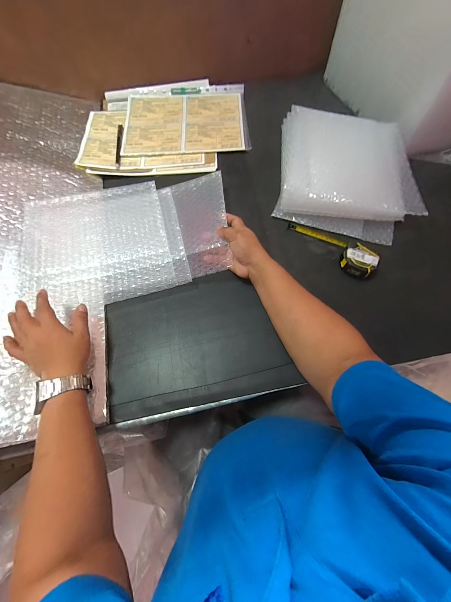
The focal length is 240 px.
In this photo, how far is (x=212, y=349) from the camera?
0.398 meters

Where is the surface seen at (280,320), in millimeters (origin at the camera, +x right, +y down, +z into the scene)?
(83, 29, 364)

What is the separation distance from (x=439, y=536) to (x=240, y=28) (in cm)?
95.8

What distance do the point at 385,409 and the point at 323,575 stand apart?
14.9 centimetres

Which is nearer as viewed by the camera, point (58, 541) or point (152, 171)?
point (58, 541)

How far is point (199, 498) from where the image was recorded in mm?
294

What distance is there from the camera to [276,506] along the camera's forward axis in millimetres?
205

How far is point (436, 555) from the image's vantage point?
138 millimetres

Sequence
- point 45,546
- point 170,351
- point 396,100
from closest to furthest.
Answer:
point 45,546
point 170,351
point 396,100

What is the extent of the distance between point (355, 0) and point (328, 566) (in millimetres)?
905

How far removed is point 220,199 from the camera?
461mm

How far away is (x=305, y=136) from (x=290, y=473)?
1.835ft

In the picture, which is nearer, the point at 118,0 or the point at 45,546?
the point at 45,546

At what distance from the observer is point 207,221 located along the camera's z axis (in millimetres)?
460

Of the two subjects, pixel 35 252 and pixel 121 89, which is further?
pixel 121 89

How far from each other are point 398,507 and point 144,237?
1.575 feet

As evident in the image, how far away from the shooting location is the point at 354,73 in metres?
0.574

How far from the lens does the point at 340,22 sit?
56.0 centimetres

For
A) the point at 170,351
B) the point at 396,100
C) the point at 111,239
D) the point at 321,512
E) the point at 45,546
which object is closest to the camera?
the point at 321,512

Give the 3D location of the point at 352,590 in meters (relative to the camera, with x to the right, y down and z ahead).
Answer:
(0.073, 0.166, 0.138)

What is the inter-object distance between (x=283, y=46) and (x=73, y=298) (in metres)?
0.814

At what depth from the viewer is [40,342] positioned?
1.119ft

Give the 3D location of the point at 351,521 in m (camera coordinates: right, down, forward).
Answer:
(0.088, 0.154, 0.168)
